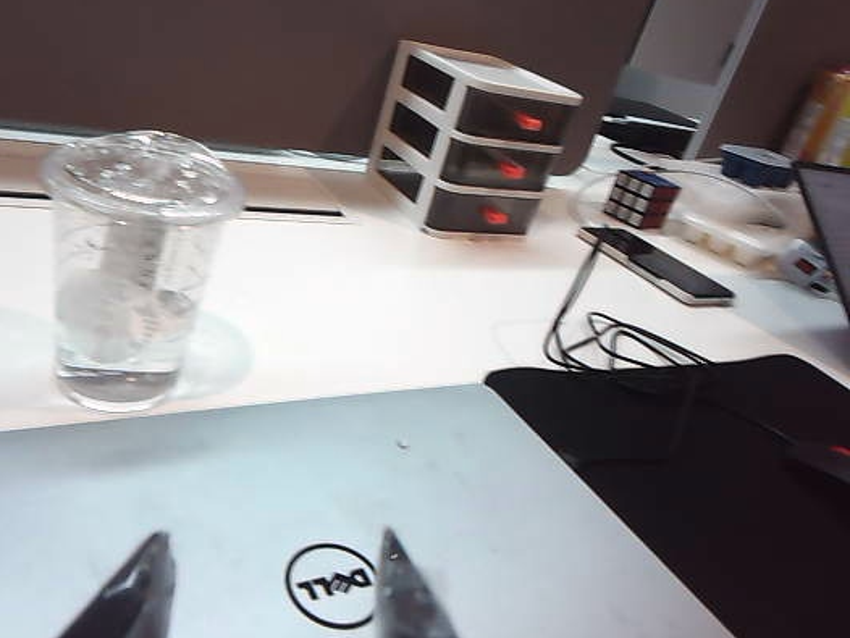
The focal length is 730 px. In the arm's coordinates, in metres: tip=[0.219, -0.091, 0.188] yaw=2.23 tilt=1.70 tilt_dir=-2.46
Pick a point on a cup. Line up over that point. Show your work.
Cup: at (141, 273)
Spot straight below the gripper: below the image
Offset right in the image ~ -0.073 m
Offset up in the image ~ 0.237 m
Image right, in the arm's axes = (cos(yaw), sin(yaw)) = (cos(2.23), sin(2.23)) = (-0.612, 0.790)
Image up, in the arm's axes = (-sin(yaw), cos(yaw)) = (-0.790, -0.612)
Move = offset right * image right + offset up * image up = -0.073 * (-0.612, 0.790) + 0.237 * (-0.790, -0.612) = (-0.143, -0.203) m
Target = tip + move = (0.219, -0.091) + (-0.143, -0.203) = (0.076, -0.294) m
Distance to move = sqrt((-0.143)**2 + (-0.203)**2) = 0.248 m
Lined up to begin with (within 0.02 m)? 0.248 >= 0.02, so no
